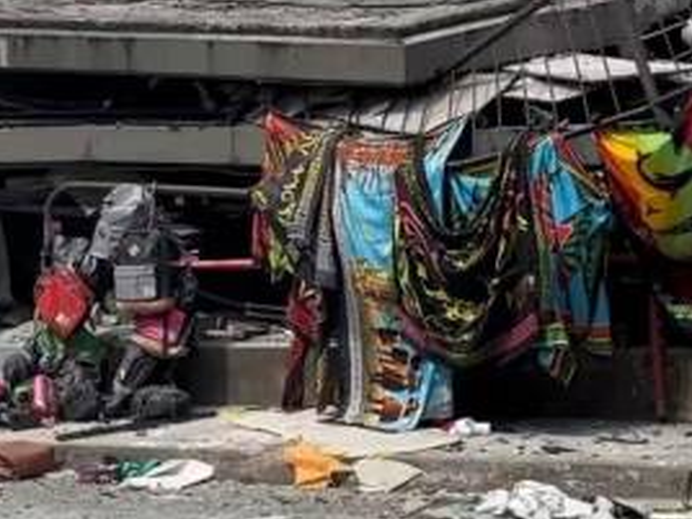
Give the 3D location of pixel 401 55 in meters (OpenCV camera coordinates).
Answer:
(0.31, -1.15, 9.24)

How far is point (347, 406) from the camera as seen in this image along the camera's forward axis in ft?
29.8

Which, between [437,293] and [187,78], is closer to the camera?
[437,293]

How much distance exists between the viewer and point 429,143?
8852 millimetres

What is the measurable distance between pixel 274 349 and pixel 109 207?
1.29m

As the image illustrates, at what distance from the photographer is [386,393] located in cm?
893

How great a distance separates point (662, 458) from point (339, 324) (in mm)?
2025

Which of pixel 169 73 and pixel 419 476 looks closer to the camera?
pixel 419 476

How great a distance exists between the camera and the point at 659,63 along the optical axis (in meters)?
10.0

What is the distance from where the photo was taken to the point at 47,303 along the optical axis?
9.63m

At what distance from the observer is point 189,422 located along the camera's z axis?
9480 mm

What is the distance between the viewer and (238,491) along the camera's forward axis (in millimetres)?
8195

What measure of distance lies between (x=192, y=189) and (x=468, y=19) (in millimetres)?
2027

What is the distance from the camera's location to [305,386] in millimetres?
9488

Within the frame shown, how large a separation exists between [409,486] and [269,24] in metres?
3.19

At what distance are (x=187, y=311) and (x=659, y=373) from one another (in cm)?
271

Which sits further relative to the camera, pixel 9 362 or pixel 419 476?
pixel 9 362

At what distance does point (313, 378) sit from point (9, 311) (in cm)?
304

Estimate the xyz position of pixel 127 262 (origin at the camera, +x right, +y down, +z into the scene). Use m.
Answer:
(-1.26, 0.02, 9.50)

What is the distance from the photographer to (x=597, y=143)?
8.61 meters

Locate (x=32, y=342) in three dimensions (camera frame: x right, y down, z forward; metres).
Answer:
(-1.90, 0.50, 9.92)
